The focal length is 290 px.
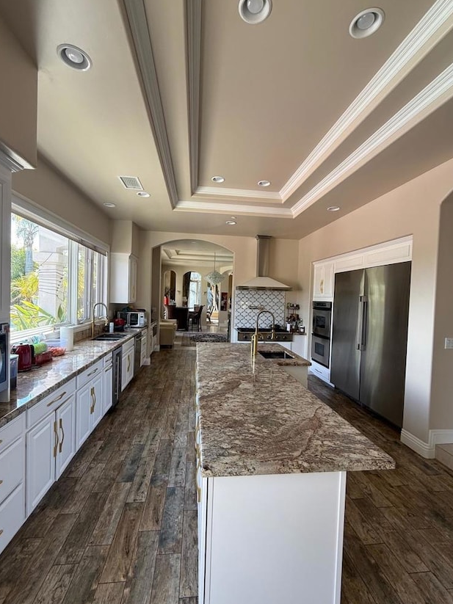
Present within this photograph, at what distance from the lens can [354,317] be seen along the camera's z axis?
411 cm

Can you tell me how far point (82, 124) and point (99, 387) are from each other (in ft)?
8.07

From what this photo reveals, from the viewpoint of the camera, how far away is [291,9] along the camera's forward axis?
58.6 inches

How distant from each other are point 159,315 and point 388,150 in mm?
6351

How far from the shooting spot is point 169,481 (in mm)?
2377

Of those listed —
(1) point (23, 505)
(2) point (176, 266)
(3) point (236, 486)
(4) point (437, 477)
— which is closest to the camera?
(3) point (236, 486)

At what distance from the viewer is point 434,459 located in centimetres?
280

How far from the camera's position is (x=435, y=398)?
2.81 m

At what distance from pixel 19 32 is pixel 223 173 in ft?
7.81

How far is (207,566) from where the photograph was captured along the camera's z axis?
1.10 meters

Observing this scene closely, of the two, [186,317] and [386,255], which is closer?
[386,255]

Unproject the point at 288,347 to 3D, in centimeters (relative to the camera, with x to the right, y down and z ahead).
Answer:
(129, 95, 605)

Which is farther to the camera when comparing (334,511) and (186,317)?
(186,317)

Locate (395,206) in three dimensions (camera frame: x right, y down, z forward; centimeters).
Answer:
(192, -108, 332)

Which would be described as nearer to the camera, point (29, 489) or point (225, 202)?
point (29, 489)

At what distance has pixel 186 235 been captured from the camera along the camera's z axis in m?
6.13

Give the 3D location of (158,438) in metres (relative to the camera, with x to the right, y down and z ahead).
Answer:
(-0.72, 1.45, 3.07)

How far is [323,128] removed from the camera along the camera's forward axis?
8.38 ft

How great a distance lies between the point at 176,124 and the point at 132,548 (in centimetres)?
302

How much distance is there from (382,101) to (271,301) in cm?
450

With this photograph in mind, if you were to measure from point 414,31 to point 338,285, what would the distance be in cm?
337

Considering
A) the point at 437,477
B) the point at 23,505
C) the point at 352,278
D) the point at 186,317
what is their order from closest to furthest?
1. the point at 23,505
2. the point at 437,477
3. the point at 352,278
4. the point at 186,317

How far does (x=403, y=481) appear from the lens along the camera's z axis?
2451mm
